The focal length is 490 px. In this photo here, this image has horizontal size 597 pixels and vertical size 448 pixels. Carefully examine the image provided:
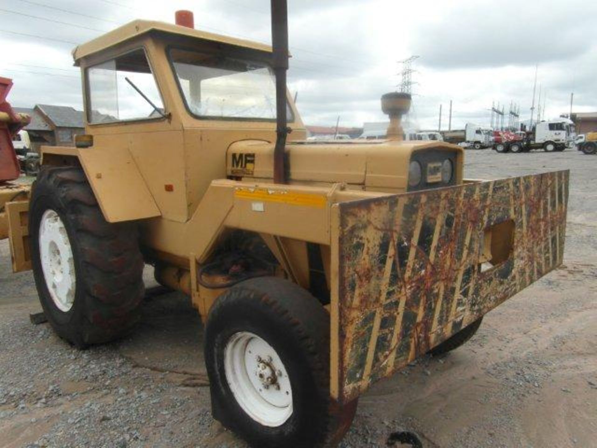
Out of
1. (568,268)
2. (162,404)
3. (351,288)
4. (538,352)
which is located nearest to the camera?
(351,288)

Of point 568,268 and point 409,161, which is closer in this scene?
point 409,161

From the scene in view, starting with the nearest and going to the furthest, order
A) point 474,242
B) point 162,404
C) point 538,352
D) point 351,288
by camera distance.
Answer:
point 351,288 < point 474,242 < point 162,404 < point 538,352

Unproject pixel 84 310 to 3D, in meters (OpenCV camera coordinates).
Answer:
(-1.55, 0.63, 3.54)

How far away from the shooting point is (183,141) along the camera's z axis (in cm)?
317

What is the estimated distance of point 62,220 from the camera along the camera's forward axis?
368cm

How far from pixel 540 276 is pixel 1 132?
6532 millimetres

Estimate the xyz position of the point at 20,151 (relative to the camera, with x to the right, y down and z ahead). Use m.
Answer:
(-15.44, -4.05, 27.14)

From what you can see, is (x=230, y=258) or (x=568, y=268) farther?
(x=568, y=268)

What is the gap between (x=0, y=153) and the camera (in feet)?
21.0

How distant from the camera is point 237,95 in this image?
370cm

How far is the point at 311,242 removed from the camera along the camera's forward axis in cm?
248

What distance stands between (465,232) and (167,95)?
2.10 meters

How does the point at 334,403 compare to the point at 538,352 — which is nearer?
the point at 334,403

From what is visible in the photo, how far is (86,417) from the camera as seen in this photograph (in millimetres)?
2904

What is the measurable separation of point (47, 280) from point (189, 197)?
5.83 ft

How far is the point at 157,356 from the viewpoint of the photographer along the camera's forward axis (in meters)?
3.70

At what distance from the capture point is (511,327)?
412 cm

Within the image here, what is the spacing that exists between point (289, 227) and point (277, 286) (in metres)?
0.32

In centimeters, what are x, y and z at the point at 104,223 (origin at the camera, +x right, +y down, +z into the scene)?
(-136, 0, 343)

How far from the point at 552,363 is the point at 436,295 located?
1.74 m

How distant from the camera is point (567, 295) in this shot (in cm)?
486

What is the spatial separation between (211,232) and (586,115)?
225 ft
